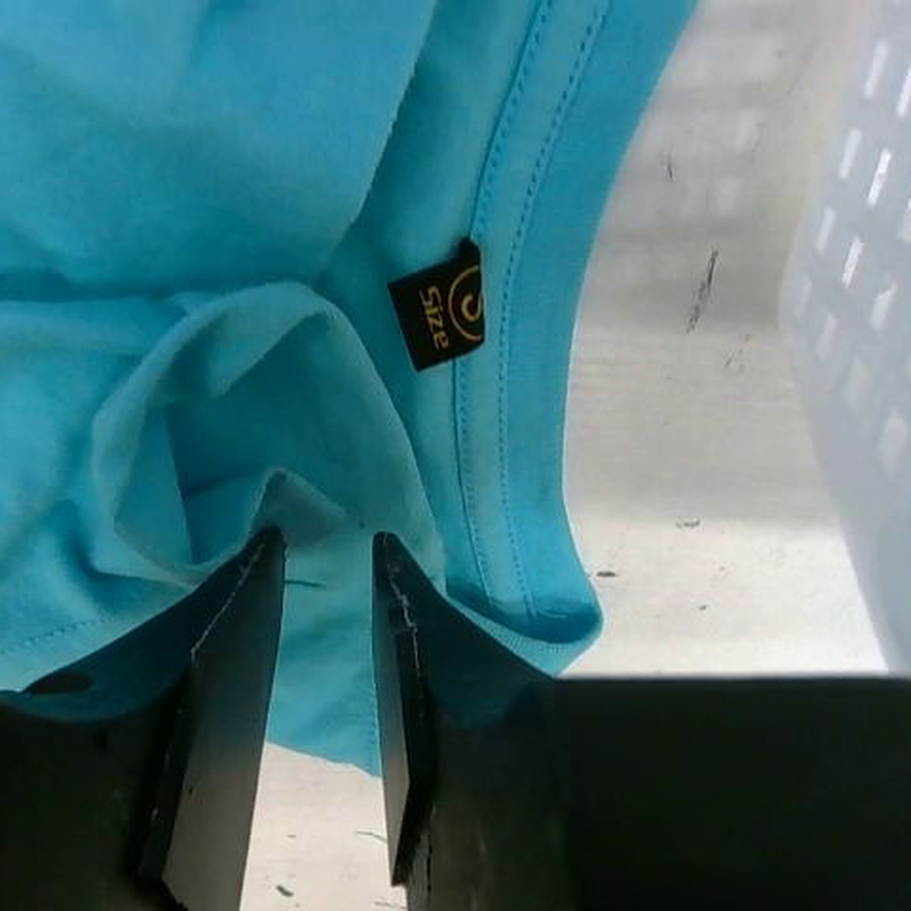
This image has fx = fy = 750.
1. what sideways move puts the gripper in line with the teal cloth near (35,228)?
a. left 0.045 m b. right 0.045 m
a.
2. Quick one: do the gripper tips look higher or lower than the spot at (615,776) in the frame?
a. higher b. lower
a.
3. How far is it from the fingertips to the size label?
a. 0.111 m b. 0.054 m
b.
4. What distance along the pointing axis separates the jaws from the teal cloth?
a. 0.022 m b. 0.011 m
a.
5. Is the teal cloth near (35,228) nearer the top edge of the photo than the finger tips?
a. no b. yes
b.
